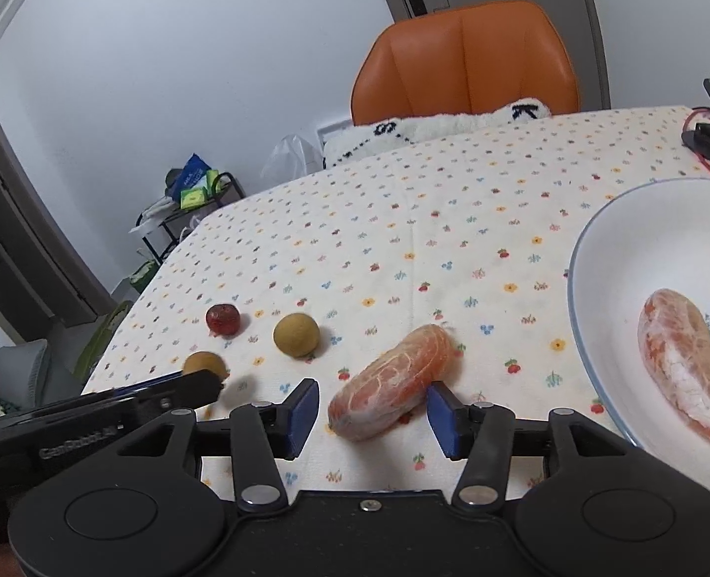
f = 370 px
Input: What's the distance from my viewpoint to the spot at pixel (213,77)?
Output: 4.8 feet
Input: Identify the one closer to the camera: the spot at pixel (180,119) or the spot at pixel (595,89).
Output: the spot at pixel (595,89)
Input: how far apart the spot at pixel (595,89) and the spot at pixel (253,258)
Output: 5.6 feet
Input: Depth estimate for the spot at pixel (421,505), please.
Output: 0.2 feet
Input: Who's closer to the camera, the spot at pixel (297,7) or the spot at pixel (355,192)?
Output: the spot at pixel (355,192)
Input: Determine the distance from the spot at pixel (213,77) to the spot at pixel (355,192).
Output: 5.1 feet
